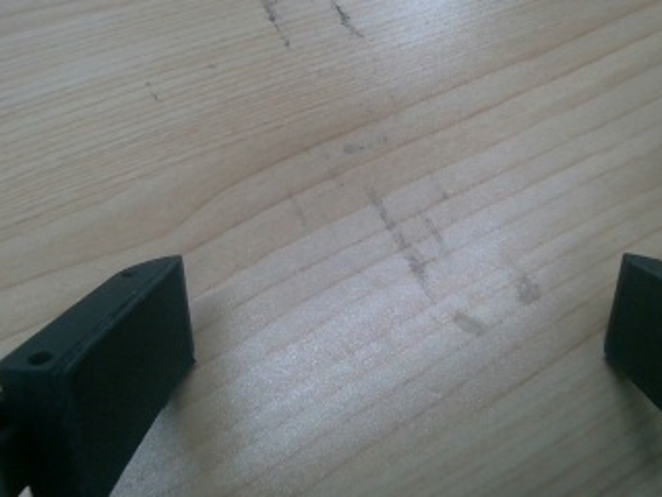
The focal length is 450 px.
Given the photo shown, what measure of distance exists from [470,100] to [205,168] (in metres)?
0.080

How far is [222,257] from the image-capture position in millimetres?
115

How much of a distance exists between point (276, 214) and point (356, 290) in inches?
1.18

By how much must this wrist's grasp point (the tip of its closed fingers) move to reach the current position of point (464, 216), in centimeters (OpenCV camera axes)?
(2.0, -1.6, 0.4)

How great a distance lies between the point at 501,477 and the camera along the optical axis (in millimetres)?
92

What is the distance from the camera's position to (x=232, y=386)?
4.02 inches

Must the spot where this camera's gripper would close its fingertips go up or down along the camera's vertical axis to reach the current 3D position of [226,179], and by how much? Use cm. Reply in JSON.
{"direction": "up", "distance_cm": 2.7}

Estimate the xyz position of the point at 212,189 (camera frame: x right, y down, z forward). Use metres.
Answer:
(-0.032, -0.016, 0.123)

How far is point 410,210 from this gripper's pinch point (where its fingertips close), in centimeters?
1.9

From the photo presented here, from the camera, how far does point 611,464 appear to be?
92 millimetres

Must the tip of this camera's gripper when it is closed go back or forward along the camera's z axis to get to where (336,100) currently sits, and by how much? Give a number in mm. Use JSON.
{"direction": "forward", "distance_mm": 21}

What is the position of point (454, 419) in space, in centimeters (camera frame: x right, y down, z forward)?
(2.7, 3.7, 9.7)

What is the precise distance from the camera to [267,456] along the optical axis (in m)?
0.096

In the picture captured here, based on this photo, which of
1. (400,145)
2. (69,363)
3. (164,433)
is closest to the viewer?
(69,363)

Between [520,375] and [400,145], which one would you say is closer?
[520,375]

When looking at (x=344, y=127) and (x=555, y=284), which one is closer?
(x=555, y=284)

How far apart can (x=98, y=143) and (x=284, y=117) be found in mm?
54

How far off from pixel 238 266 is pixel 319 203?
27 millimetres

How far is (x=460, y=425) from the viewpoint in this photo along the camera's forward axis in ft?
0.316

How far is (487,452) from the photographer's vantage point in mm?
94

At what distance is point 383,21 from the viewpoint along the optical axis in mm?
146

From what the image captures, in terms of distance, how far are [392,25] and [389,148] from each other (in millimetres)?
48

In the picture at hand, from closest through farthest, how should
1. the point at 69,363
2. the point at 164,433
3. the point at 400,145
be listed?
the point at 69,363 → the point at 164,433 → the point at 400,145

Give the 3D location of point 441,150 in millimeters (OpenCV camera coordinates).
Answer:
(31, -28, 125)

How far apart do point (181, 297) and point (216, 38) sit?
0.322 ft

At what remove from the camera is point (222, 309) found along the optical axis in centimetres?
11.0

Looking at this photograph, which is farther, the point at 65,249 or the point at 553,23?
the point at 553,23
